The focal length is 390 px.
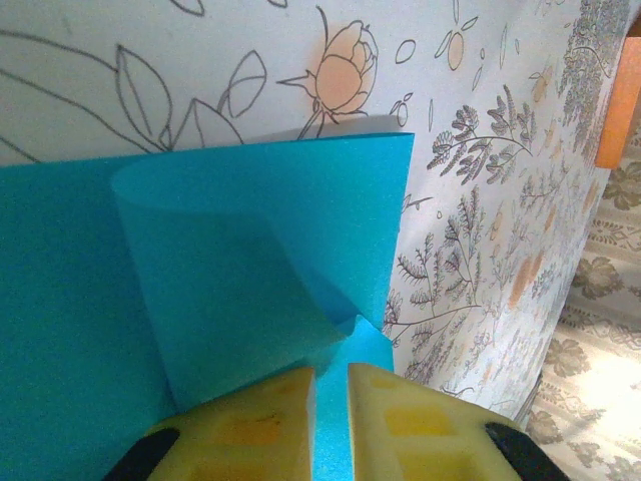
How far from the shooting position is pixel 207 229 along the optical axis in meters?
0.068

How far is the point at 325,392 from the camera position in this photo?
0.105 m

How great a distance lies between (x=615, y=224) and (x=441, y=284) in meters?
0.548

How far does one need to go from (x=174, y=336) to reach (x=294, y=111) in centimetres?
4.6

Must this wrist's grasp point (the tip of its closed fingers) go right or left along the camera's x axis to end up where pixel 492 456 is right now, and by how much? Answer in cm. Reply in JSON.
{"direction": "right", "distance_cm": 2.2}

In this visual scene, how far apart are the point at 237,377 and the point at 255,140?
0.051m

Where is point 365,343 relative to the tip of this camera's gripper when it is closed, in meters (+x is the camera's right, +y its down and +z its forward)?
(0.010, -0.005, 0.020)

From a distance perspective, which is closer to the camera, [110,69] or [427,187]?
[110,69]

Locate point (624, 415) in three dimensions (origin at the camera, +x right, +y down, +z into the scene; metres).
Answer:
(0.444, 0.257, 0.571)

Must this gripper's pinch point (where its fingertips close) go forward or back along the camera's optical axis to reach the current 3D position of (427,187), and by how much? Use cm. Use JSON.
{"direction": "forward", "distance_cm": 2.2}

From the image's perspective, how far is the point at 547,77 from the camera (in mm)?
175

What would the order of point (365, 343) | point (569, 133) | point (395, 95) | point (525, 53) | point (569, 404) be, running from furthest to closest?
point (569, 404) → point (569, 133) → point (525, 53) → point (365, 343) → point (395, 95)

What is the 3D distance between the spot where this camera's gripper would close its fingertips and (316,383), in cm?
1.0

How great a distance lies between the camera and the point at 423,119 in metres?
0.102

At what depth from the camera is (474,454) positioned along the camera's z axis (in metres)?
0.057

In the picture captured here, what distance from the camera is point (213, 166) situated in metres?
0.063

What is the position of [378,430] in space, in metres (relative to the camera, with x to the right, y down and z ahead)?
(0.009, 0.030, 0.062)

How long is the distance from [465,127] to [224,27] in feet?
0.300

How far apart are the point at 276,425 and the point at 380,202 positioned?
0.182 ft

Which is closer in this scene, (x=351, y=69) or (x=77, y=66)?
(x=77, y=66)

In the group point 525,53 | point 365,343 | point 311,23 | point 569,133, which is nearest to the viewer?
point 311,23

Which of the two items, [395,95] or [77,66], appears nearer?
[77,66]

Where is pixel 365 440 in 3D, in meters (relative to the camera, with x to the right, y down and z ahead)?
(0.006, 0.031, 0.061)

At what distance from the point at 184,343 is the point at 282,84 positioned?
50 mm

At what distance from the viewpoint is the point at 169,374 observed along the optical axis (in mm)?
73

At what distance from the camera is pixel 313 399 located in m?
0.087

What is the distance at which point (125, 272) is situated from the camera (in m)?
0.060
